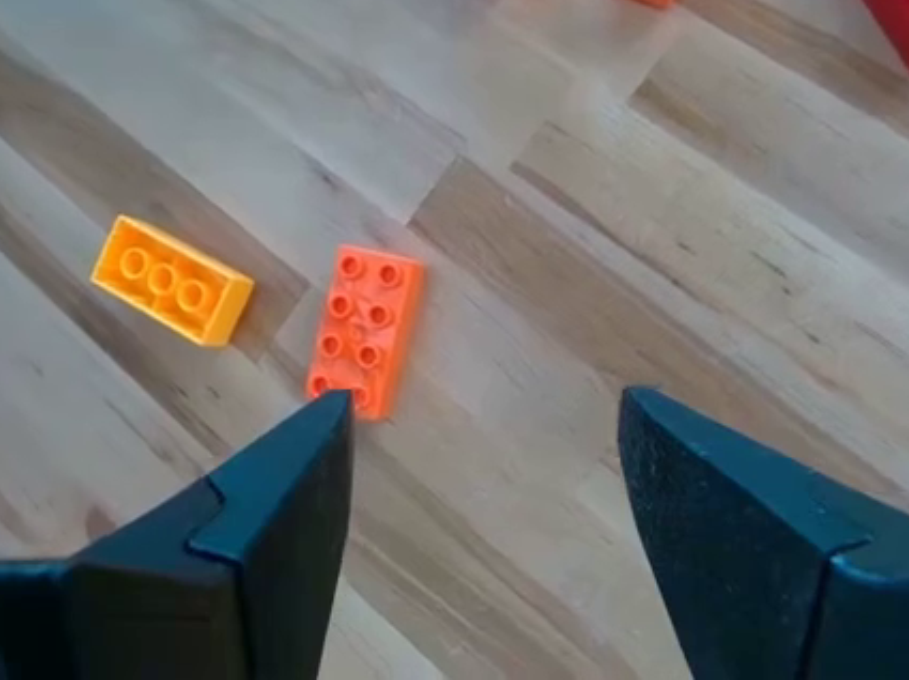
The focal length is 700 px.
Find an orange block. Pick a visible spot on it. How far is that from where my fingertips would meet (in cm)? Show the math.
Where the fingertips would meet: at (493, 417), depth: about 10.9 cm
Orange block: at (368, 330), depth: about 27.3 cm
Ahead = object depth - fingertip depth = 27.3 - 10.9 = 16.4 cm
Right of the fingertips: about -3.3 cm
Down from the fingertips: about -0.6 cm
Total distance = sqrt(ahead^2 + right^2 + down^2) = sqrt(16.4^2 + (-3.3)^2 + (-0.6)^2) = 16.7 cm
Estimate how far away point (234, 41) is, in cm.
32.0
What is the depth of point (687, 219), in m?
0.27
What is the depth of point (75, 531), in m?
0.32
